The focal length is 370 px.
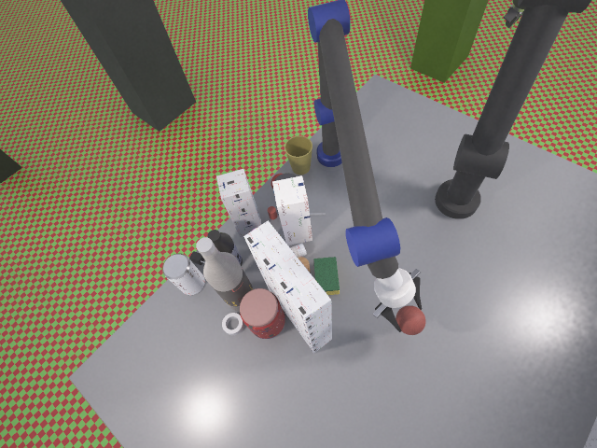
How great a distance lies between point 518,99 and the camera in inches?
27.60

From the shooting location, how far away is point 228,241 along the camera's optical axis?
87.3cm

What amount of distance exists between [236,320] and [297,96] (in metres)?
1.567

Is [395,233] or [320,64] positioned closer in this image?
[395,233]

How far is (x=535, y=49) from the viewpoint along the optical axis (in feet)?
2.071

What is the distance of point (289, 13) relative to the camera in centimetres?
252.3

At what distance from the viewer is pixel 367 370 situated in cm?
82.3

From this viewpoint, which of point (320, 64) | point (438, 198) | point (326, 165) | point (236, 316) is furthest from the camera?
point (326, 165)

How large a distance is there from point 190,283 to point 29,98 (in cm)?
223.6

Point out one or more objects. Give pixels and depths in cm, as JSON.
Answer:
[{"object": "bottle", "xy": [224, 273], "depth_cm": 73.6}, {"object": "box", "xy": [239, 201], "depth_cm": 87.3}, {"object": "ball", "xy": [410, 320], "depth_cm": 73.7}]

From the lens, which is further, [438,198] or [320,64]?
[438,198]

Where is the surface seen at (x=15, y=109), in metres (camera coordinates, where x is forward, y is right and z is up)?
(2.277, -1.757, 0.709)

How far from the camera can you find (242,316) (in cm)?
78.3

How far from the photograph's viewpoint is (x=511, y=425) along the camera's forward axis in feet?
2.457

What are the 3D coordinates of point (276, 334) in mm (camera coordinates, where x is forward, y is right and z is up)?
(865, -52, -261)

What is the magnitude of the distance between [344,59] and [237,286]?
50.7 cm

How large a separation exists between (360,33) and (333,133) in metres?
1.696

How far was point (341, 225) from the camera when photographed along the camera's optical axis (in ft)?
3.302
